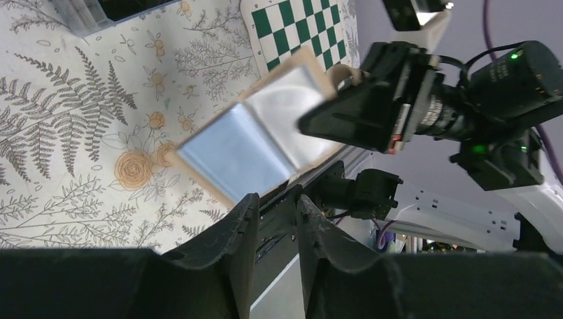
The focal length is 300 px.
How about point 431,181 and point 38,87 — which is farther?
point 431,181

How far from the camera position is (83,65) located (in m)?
0.261

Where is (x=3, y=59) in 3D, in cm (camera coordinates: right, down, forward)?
(-20.5, -7.3, 21.9)

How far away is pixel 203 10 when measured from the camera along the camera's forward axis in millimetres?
363

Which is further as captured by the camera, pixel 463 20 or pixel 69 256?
pixel 463 20

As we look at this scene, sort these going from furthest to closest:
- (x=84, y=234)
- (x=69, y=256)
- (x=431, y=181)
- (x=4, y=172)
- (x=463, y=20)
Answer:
(x=431, y=181)
(x=463, y=20)
(x=84, y=234)
(x=4, y=172)
(x=69, y=256)

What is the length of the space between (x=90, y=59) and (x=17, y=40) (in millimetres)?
50

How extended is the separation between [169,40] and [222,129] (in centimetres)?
14.7

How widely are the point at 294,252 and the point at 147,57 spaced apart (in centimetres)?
40.5

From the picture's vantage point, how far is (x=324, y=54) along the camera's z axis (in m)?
0.613

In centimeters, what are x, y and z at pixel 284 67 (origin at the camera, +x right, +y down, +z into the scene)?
(0.2, -7.6, 25.0)

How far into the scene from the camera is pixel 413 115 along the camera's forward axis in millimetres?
272

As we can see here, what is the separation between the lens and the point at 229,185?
0.926 ft

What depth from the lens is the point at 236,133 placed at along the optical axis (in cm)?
26.0

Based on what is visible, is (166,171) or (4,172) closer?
(4,172)

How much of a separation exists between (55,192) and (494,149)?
41.9cm

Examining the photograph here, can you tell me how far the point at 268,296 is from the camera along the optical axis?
50.0 cm

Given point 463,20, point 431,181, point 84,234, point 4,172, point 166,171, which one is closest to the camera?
point 4,172

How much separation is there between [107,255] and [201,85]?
35.8 centimetres

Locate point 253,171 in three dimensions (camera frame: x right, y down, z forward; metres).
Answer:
(-0.026, 0.011, 0.281)

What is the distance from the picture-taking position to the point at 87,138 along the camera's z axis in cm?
26.7

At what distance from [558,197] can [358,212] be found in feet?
0.887

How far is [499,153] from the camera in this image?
0.314m
